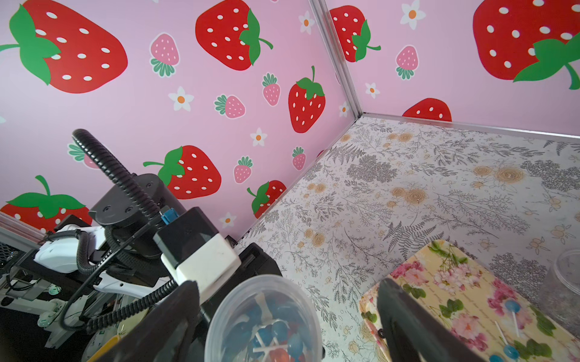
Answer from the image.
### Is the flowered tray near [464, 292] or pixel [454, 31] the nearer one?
The flowered tray near [464, 292], I think.

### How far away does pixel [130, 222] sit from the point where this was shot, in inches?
8.1 inches, roughly.

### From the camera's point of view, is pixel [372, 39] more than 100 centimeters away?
nope

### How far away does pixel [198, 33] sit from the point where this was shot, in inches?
Roughly 21.9 inches.

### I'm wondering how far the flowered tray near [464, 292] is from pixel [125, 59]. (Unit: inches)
33.6 inches or so.

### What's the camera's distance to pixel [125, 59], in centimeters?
50.4 centimeters or so.

